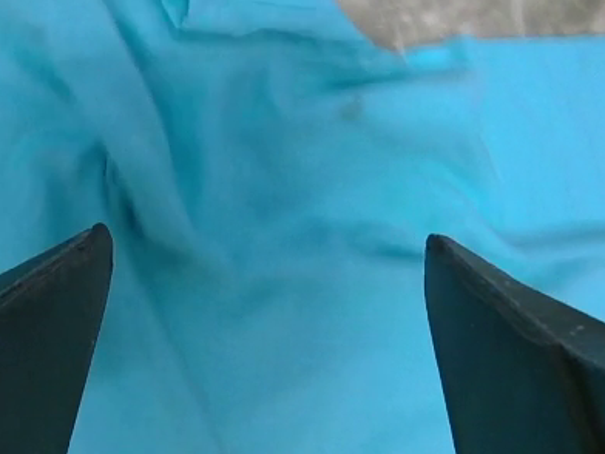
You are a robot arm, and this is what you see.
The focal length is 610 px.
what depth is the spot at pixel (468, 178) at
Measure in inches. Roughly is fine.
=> 11 in
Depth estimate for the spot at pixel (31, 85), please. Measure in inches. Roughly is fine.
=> 7 in
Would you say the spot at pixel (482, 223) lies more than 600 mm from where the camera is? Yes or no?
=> no
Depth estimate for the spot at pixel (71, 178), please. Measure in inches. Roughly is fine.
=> 7 in
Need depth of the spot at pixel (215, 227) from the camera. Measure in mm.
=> 212 mm
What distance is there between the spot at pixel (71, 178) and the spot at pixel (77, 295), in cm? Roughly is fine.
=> 7 cm
